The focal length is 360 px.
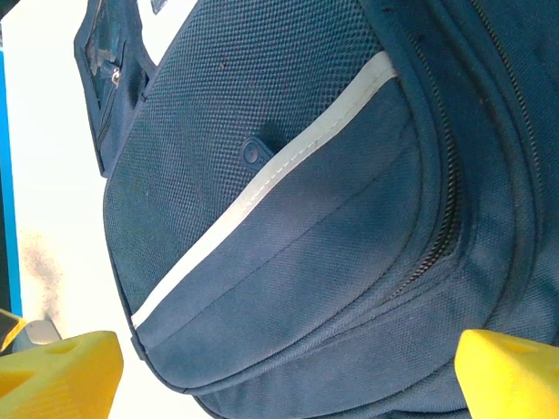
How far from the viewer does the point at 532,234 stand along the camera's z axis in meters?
0.108

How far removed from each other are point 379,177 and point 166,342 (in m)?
0.165

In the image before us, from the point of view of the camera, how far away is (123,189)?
23.7 cm

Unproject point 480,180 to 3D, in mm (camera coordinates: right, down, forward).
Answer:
(62, -9, 109)

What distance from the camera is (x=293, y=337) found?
0.137 meters

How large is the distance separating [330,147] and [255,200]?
3.9 centimetres

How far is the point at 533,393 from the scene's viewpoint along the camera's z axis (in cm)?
6.5

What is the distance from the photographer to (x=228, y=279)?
0.158 m

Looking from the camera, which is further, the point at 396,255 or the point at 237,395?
the point at 237,395

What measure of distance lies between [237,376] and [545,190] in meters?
0.148

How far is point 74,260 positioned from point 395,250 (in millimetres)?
512

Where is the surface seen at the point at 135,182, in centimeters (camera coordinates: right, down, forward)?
(-9.0, -1.7, 22.4)

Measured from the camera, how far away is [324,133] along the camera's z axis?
4.73 inches

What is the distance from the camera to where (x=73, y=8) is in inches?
19.03

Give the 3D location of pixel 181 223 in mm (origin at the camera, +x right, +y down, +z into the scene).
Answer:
(-51, 7, 186)

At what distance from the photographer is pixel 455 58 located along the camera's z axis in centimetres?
11.4

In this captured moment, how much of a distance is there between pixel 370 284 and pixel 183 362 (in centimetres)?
13.5

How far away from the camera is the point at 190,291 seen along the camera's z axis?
0.181m

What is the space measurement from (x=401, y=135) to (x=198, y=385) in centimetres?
16.6

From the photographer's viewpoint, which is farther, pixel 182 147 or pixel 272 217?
pixel 182 147

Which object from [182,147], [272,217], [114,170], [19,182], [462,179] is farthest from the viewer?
[19,182]

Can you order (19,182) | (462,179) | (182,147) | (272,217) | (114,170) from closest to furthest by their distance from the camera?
(462,179), (272,217), (182,147), (114,170), (19,182)

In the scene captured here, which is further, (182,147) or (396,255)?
(182,147)
